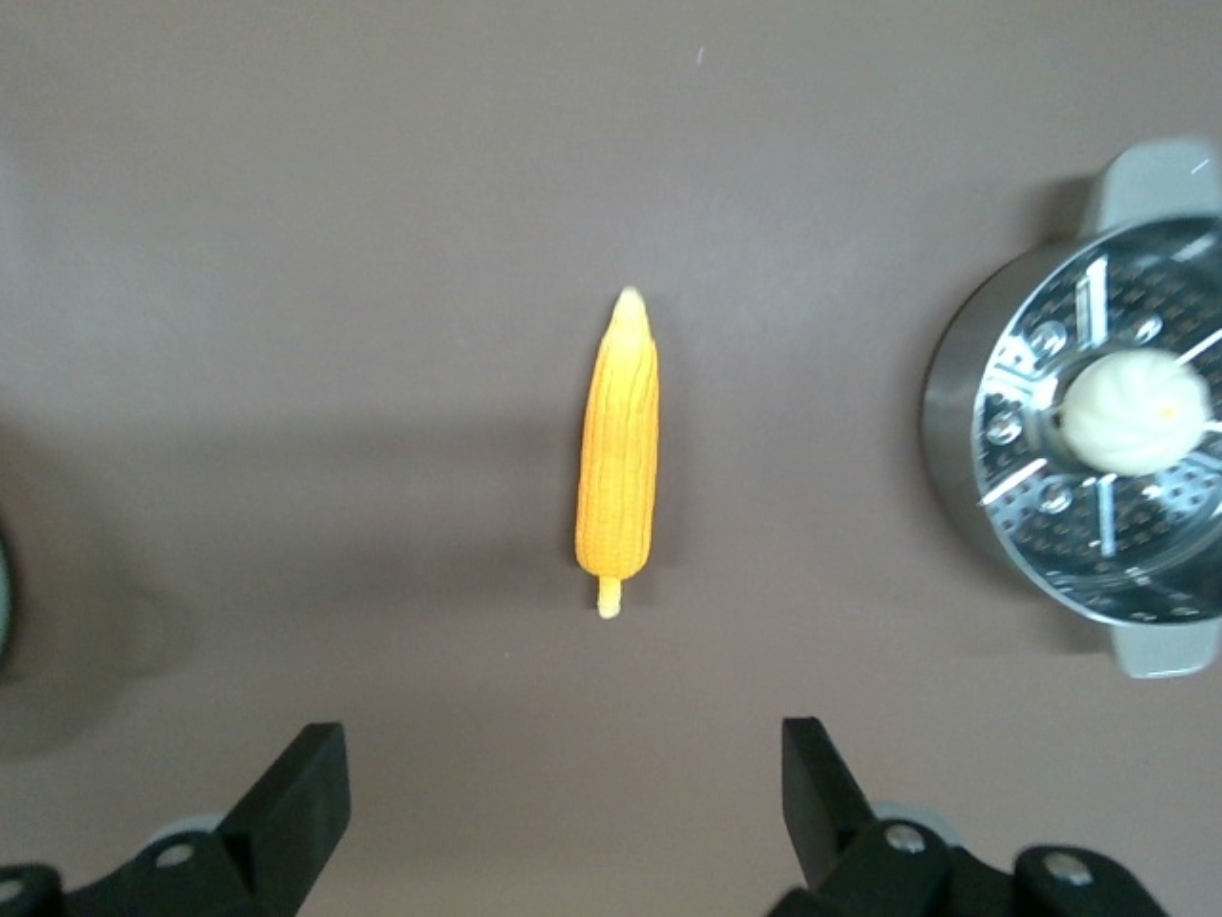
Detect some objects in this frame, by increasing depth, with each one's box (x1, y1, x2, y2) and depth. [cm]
white garlic bulb: [1062, 350, 1212, 476], 43.5 cm
yellow corn cob: [575, 288, 659, 619], 44.5 cm
silver metal pot: [922, 139, 1222, 678], 49.1 cm

